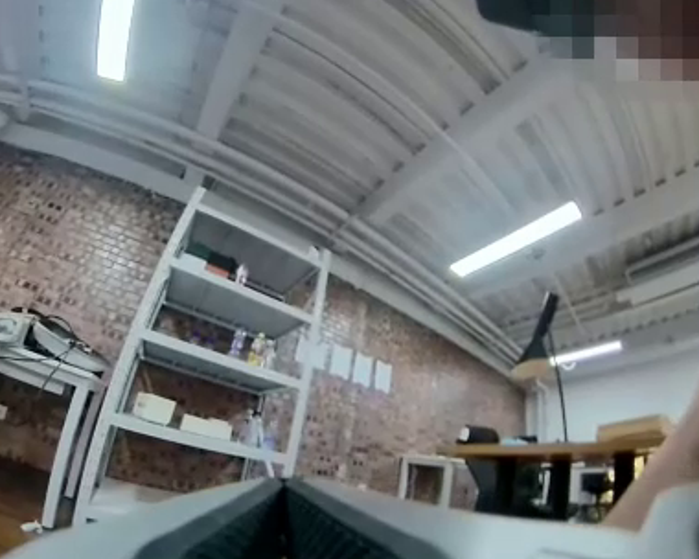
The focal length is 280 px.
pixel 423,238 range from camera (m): 3.0
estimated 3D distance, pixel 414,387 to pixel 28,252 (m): 3.6
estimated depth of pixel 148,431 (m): 0.8
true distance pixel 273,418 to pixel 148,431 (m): 1.0
